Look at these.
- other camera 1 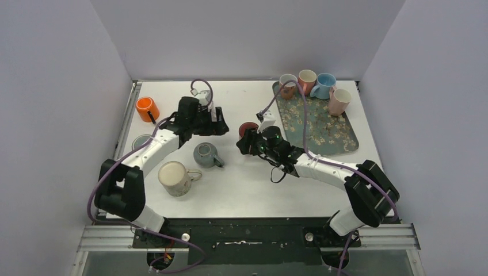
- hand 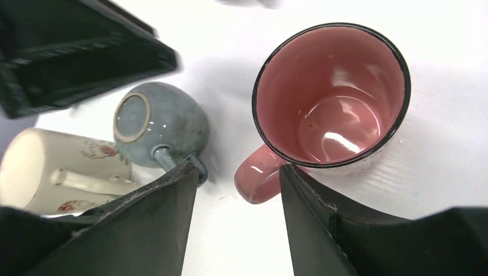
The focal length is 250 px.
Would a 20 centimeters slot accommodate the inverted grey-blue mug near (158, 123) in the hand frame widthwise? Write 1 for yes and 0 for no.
1
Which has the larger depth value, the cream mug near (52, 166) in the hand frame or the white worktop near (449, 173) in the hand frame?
the cream mug
